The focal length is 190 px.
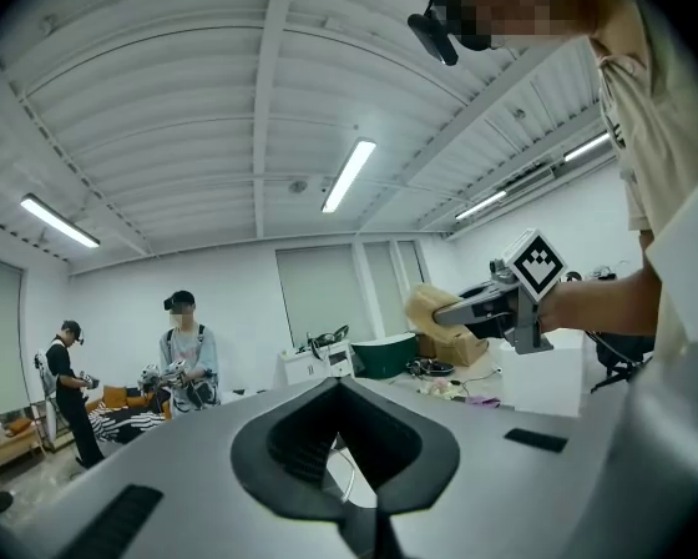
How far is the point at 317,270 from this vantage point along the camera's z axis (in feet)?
11.43

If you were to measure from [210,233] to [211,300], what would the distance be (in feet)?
3.54

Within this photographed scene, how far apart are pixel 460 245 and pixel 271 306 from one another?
208.44 inches

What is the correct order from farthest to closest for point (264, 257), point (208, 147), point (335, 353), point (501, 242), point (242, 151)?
1. point (501, 242)
2. point (264, 257)
3. point (335, 353)
4. point (242, 151)
5. point (208, 147)

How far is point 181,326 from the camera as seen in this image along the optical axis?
1.03 m

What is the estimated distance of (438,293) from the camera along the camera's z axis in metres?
0.28

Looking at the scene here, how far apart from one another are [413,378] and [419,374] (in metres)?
0.12

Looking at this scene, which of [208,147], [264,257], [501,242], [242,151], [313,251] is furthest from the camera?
[501,242]

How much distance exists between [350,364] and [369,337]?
95.4 centimetres

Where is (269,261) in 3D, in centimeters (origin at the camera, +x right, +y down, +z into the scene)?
(-136.4, -31.9, 307.9)

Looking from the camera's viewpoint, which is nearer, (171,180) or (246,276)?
(171,180)

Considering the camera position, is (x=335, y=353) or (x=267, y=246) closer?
(x=335, y=353)

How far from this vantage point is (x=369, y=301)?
11.951 feet

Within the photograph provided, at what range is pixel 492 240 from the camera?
432.0cm

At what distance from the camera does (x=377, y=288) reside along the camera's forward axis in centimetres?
389.9

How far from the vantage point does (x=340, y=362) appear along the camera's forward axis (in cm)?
266.2

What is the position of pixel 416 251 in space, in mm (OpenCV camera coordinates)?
(1734, -716, 4673)

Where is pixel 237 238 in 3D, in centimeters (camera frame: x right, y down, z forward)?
(-180.5, -67.3, 273.5)

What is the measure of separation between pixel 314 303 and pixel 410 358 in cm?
192.9

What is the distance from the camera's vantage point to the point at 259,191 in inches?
75.01

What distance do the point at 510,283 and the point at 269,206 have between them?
2.84 meters

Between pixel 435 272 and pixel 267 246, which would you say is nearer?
pixel 267 246

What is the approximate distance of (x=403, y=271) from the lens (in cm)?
415.0
